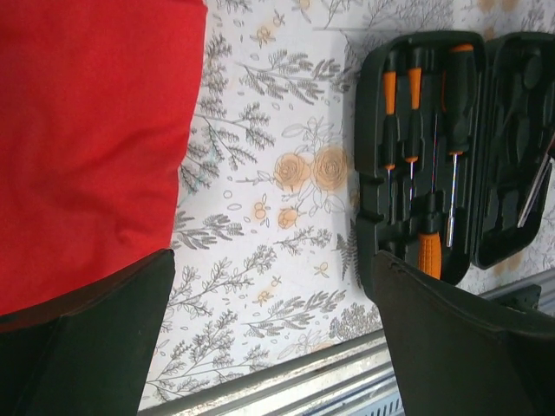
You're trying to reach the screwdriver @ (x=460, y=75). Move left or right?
right

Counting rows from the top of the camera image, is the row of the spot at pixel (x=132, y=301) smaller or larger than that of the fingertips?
larger

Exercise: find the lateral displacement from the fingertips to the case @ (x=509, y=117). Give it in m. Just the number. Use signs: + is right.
0.267

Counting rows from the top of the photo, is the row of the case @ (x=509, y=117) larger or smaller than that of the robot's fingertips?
smaller

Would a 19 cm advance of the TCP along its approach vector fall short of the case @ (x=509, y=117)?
yes

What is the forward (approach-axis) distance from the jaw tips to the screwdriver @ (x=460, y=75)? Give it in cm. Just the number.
20.3

